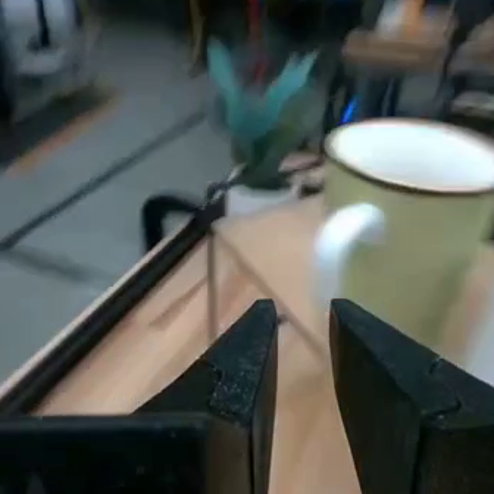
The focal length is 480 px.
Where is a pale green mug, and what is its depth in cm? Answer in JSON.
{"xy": [393, 158], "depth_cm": 24.2}
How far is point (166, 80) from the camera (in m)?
4.43
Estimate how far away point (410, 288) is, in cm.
24.5
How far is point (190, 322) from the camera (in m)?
0.52
